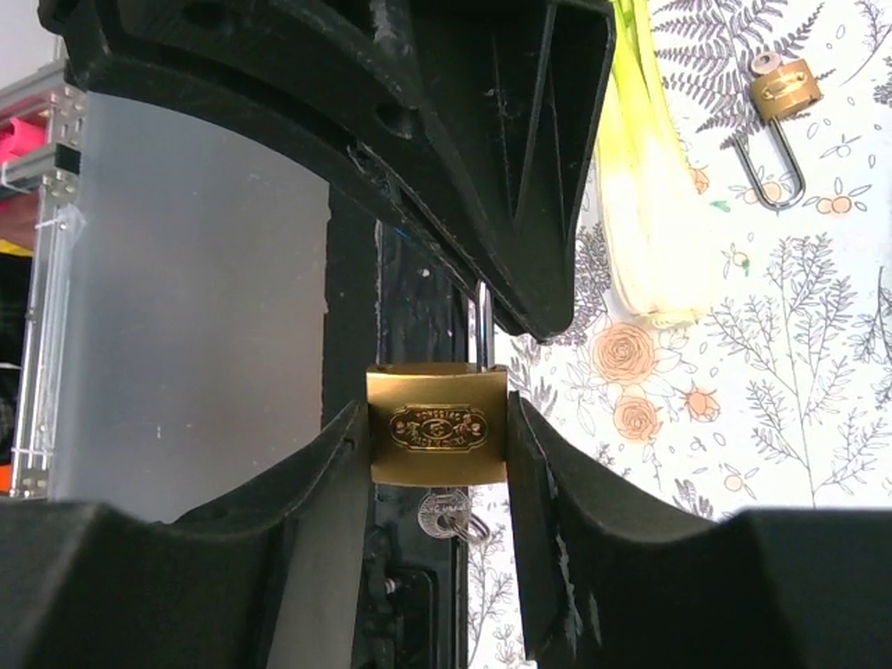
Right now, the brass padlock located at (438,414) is 1 centimeter from the gripper tips.
